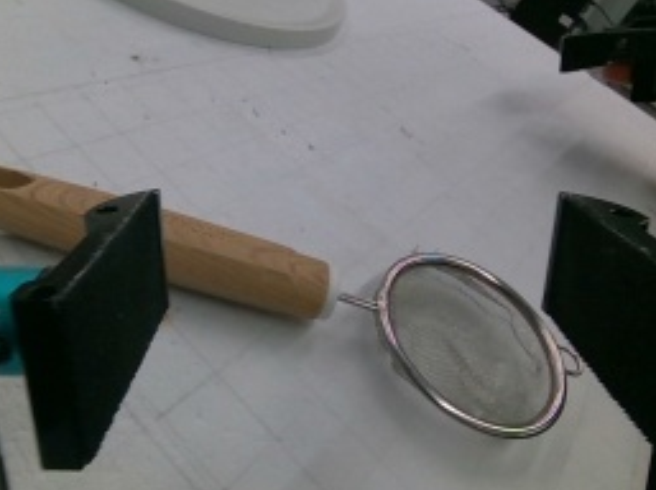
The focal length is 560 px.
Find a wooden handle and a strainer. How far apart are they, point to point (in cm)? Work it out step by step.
Wooden handle: at (233, 266), depth ≈ 16.1 cm
Strainer: at (473, 348), depth ≈ 20.4 cm
Difference across the image ≈ 9.0 cm
Depth difference = 20.4 - 16.1 = 4.3 cm
Straight-line distance = √(difference across the image² + depth difference²) = √(9.0² + 4.3²) = 10.0 cm
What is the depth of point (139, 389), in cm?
14.0
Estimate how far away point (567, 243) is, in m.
0.100
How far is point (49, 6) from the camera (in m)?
0.253
